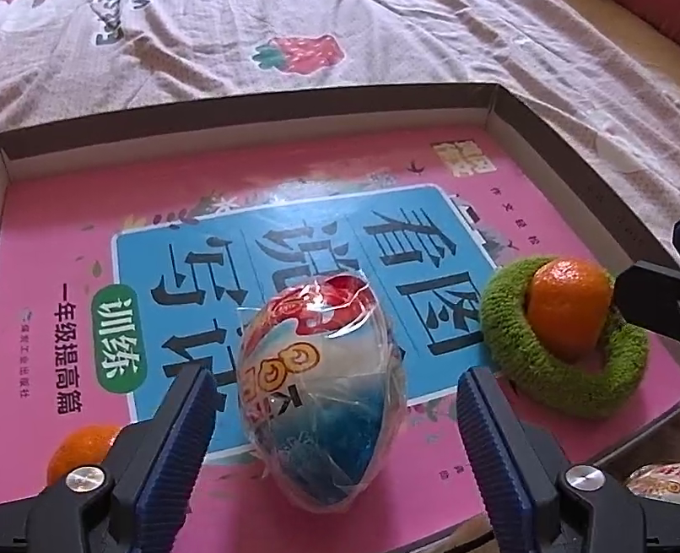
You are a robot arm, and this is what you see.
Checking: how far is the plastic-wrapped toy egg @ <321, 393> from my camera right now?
approx. 13.1cm
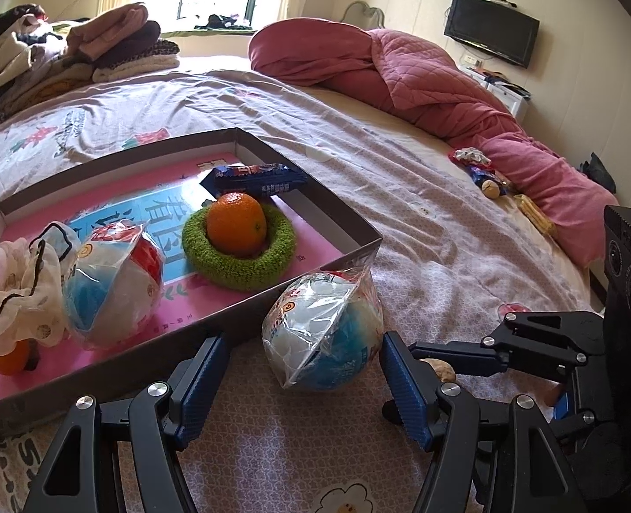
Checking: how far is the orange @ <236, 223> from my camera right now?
approx. 15.7cm
